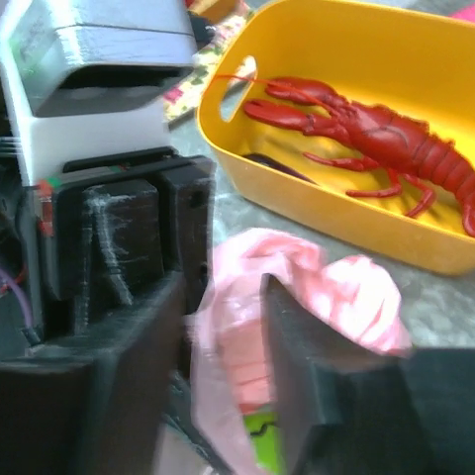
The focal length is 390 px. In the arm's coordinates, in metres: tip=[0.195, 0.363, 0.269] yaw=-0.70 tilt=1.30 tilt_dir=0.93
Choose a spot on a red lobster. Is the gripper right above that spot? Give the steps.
Red lobster: at (397, 142)
Spot straight below the gripper: (278, 362)
Error right in the picture: about 0.127 m
Error up in the picture: about 0.188 m
Picture right, in the arm's axes = (cos(yaw), sin(yaw)) = (cos(-0.70), sin(-0.70)) = (0.765, -0.644)
Picture up, in the arm's axes = (-sin(yaw), cos(yaw)) = (0.644, 0.765)
Move = error right * picture right + error up * picture up = 0.127 * (0.765, -0.644) + 0.188 * (0.644, 0.765) = (0.218, 0.062) m
Target = tip + move = (0.195, 0.363) + (0.218, 0.062) = (0.413, 0.425) m
Length of the move = sqrt(0.218^2 + 0.062^2) = 0.227 m
Lined up (within 0.02 m)? 0.227 >= 0.02, so no
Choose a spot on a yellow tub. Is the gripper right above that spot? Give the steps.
Yellow tub: at (456, 74)
Spot straight below the gripper: (278, 362)
Error right in the picture: about 0.196 m
Error up in the picture: about 0.264 m
Picture right, in the arm's axes = (cos(yaw), sin(yaw)) = (cos(-0.70), sin(-0.70)) = (0.765, -0.644)
Picture up, in the arm's axes = (-sin(yaw), cos(yaw)) = (0.644, 0.765)
Move = error right * picture right + error up * picture up = 0.196 * (0.765, -0.644) + 0.264 * (0.644, 0.765) = (0.320, 0.076) m
Target = tip + move = (0.195, 0.363) + (0.320, 0.076) = (0.515, 0.439) m
Length of the move = sqrt(0.320^2 + 0.076^2) = 0.329 m
Lined up (within 0.02 m)? 0.329 >= 0.02, so no
